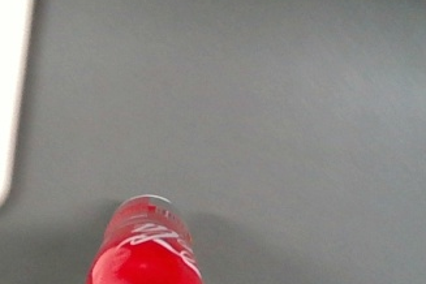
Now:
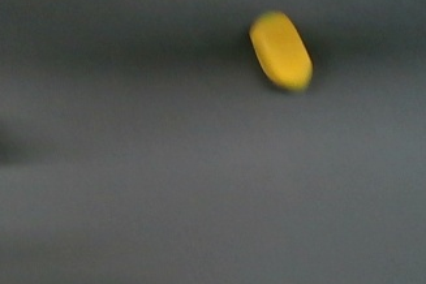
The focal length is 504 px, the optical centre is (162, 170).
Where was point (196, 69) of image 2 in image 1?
out of view
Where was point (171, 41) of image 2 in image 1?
out of view
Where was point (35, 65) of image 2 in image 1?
out of view
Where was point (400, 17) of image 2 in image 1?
out of view
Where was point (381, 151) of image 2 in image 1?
out of view
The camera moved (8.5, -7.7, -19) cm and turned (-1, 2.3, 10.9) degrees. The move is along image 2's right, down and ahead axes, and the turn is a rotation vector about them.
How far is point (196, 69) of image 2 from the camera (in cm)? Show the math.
Same point in image 1: out of view, so can't triangulate
Estimated depth ≈ 56.5 cm
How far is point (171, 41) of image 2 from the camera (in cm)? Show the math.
Same point in image 1: out of view, so can't triangulate
Estimated depth ≈ 56.3 cm
